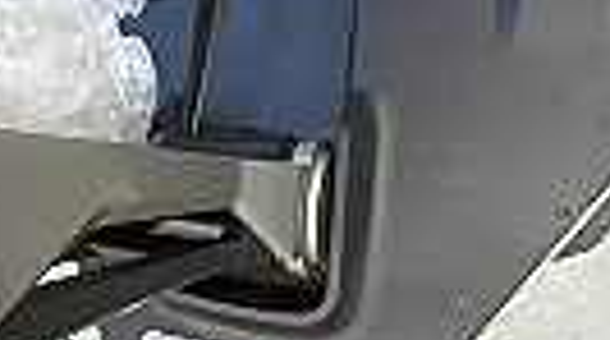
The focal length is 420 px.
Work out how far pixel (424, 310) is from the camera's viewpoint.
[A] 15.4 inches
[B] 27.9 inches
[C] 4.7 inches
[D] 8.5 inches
A
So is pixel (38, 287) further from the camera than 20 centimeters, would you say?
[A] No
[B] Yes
A
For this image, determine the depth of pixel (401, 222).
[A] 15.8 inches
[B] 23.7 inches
A
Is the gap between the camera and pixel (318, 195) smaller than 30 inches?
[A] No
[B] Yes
B
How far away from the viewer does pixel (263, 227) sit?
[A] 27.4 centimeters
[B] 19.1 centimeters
A
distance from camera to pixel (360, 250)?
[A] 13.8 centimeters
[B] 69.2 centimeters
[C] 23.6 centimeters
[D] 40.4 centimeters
D
